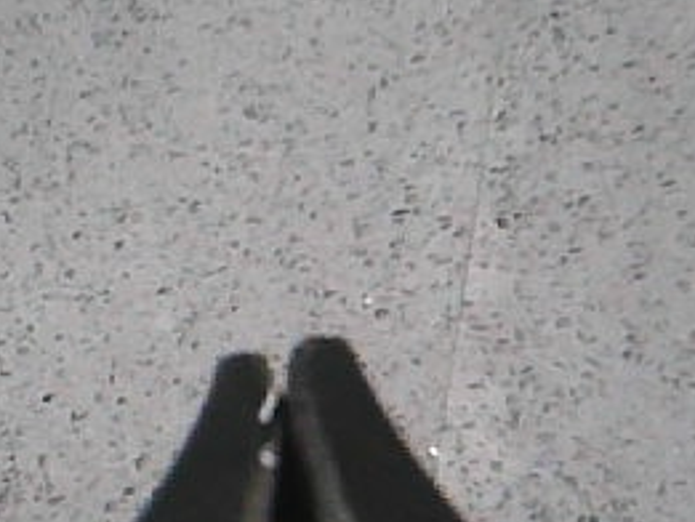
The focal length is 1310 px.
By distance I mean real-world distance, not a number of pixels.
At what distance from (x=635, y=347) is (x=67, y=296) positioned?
118 millimetres

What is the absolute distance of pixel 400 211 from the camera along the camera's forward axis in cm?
28.7

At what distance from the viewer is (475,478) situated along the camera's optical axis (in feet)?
0.840

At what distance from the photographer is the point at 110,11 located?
1.071 feet

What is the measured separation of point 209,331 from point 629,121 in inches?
4.10

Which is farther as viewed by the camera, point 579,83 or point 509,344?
point 579,83

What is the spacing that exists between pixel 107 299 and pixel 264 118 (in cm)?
5.7

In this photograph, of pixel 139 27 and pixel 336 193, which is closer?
pixel 336 193

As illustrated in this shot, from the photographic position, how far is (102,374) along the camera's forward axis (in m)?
0.274

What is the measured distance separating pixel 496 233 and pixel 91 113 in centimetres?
10.1

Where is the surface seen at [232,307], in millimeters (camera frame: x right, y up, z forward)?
(-24, -10, 279)

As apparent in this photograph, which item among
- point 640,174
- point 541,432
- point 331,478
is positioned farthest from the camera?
point 640,174

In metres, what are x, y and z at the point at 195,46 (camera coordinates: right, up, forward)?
(-0.037, 0.052, 0.318)

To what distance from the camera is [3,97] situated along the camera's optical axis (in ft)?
1.034

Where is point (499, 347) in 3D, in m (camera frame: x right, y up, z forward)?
(0.030, -0.017, 0.269)

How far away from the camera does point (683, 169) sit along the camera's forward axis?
0.287 metres

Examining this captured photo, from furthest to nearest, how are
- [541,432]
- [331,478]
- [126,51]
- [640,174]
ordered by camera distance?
[126,51] > [640,174] > [541,432] > [331,478]

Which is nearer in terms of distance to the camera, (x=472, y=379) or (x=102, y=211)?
(x=472, y=379)

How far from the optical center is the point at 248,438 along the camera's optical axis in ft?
0.317

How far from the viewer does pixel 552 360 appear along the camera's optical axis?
26.7cm

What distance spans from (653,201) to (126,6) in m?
0.139

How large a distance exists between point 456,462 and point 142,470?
0.061m

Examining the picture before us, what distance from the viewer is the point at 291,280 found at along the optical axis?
0.281 m
